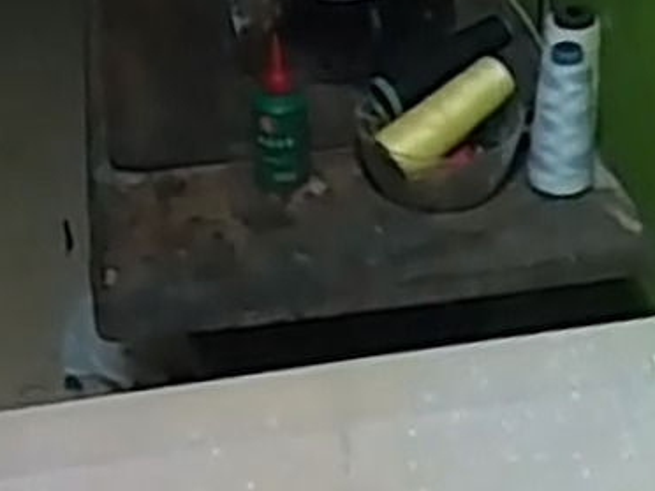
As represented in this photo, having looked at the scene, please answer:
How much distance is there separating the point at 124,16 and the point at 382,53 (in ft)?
0.930

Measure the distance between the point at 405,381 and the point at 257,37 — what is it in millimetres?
452

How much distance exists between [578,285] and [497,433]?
6.74 inches

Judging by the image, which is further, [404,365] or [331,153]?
[331,153]

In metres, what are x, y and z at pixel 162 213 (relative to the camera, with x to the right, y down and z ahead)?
(-0.119, -0.023, 0.975)

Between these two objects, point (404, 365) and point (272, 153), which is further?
point (272, 153)

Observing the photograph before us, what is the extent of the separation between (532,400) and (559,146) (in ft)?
0.702

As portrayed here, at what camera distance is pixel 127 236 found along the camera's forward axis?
0.970 m

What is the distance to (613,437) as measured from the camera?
0.788 m

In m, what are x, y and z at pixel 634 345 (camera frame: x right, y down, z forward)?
(0.187, 0.060, 0.839)

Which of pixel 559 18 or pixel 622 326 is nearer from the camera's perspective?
pixel 622 326

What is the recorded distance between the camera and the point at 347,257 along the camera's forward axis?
94.5 cm

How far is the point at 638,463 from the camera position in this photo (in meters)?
0.771

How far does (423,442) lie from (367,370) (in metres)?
0.062

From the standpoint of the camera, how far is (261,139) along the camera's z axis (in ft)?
3.203

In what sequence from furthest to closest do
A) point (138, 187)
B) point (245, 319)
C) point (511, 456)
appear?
point (138, 187), point (245, 319), point (511, 456)

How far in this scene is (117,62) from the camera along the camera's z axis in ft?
3.970

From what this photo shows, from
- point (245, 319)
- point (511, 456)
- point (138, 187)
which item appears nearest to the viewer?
point (511, 456)

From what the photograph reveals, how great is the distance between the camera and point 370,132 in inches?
39.00

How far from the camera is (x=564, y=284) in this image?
36.38 inches

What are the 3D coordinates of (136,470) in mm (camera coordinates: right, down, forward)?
(-109, 127, 777)

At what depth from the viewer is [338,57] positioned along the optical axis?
1.087 m

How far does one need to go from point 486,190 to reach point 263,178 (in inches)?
6.46
